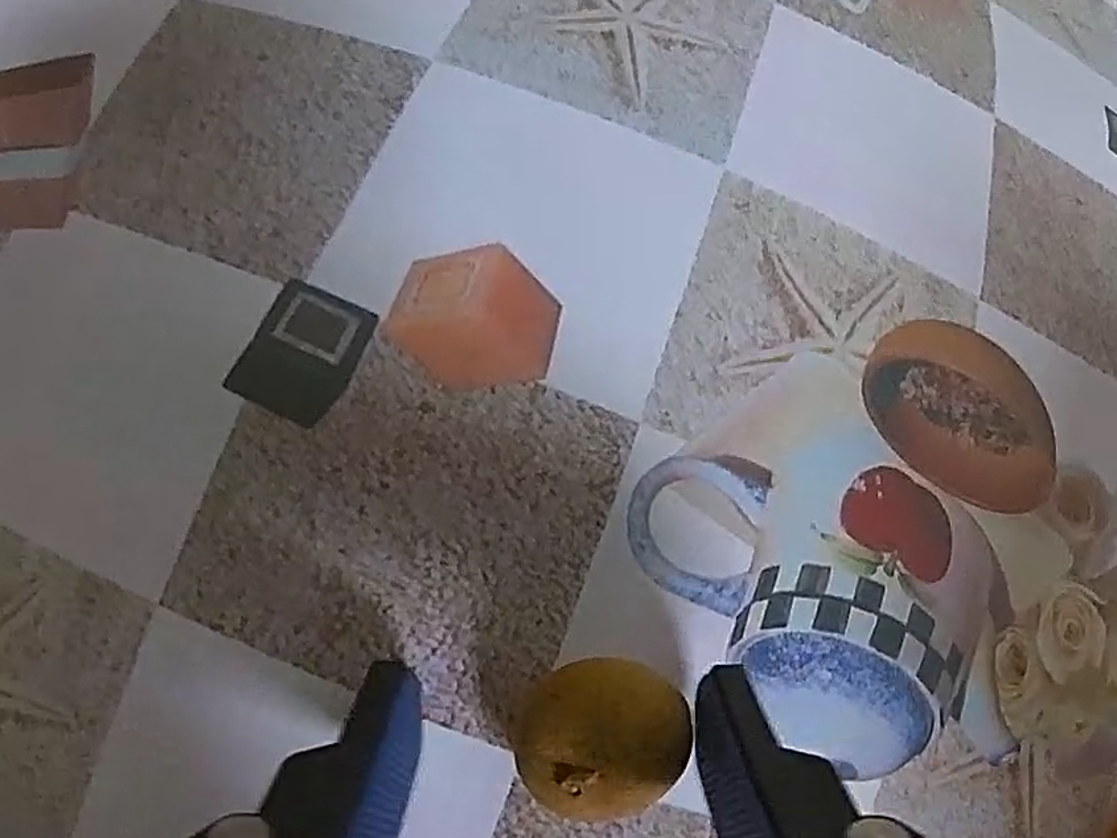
the small round yellow-brown fruit seen at (603,738) measured width ... 1.0 inches.
the patterned oilcloth table seen at (325,173) camera depth ... 5.9 inches.
